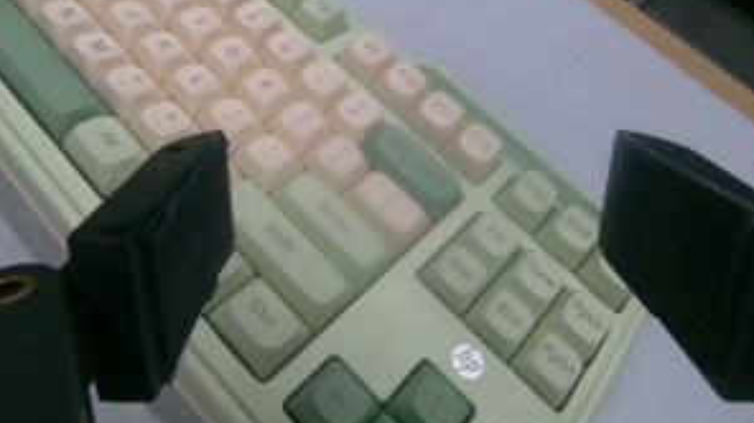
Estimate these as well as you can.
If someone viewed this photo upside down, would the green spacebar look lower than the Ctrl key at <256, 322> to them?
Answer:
yes
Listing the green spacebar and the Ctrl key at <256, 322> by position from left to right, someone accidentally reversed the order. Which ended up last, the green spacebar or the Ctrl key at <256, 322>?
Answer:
the green spacebar
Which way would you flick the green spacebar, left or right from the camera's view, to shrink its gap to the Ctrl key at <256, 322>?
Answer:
right
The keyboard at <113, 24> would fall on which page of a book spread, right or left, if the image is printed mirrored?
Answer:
right
